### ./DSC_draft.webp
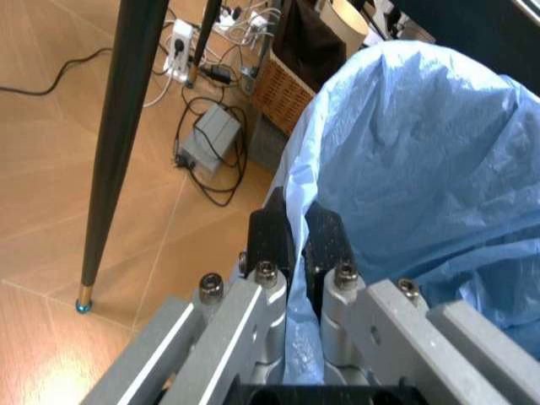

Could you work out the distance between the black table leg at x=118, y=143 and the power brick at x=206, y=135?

roughly 25.7 inches

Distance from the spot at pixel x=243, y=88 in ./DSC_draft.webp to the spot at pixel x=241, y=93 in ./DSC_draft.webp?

roughly 1.1 inches

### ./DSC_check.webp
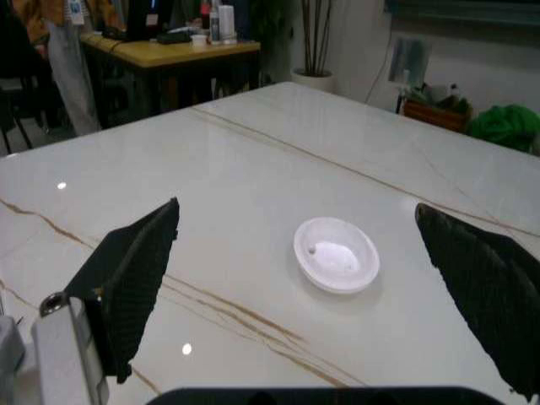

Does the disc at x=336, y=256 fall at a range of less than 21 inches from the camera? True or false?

true

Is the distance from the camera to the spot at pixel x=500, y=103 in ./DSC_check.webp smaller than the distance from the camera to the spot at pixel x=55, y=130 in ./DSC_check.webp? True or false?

true

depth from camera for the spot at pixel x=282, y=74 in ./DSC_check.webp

roughly 119.5 inches

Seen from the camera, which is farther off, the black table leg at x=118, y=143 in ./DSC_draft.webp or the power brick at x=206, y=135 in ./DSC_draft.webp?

the power brick

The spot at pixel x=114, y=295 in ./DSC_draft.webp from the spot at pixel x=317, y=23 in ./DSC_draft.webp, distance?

roughly 45.1 inches

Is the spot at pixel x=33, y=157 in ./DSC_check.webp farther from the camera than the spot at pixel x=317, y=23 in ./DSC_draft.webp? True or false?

false

